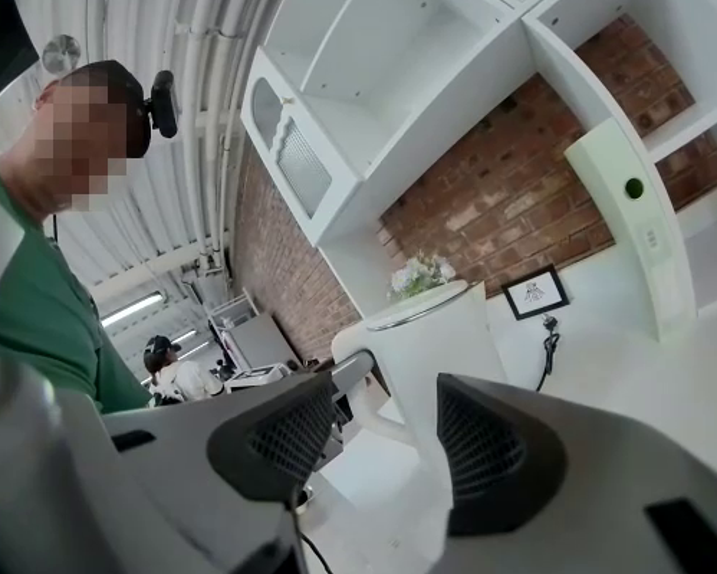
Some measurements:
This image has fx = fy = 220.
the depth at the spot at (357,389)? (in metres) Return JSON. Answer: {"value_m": 0.269}
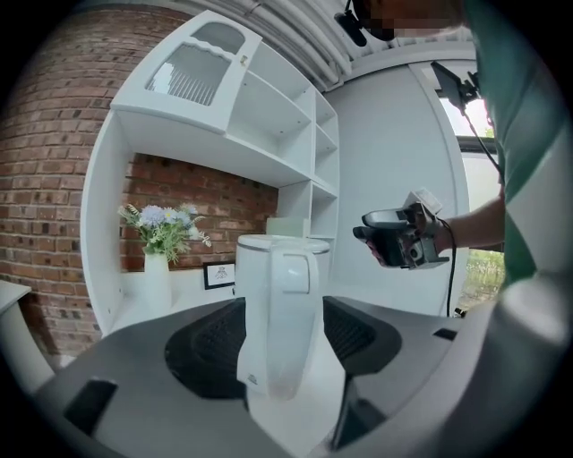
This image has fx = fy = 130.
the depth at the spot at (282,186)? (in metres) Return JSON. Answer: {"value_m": 0.736}
